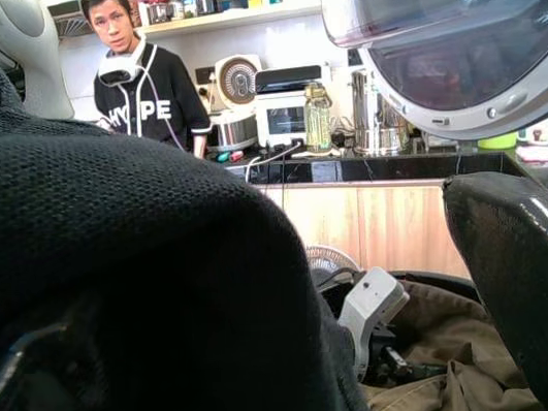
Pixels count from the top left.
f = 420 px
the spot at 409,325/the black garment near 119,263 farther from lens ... The spot at 409,325.
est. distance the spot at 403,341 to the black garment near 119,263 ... 45.1 cm.
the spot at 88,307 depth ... 6.2 cm.
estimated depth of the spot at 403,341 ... 46.3 cm.
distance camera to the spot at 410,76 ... 51.8 cm.
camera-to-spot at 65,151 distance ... 6.4 cm.
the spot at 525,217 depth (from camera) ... 6.8 cm.
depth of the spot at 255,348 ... 8.0 cm.
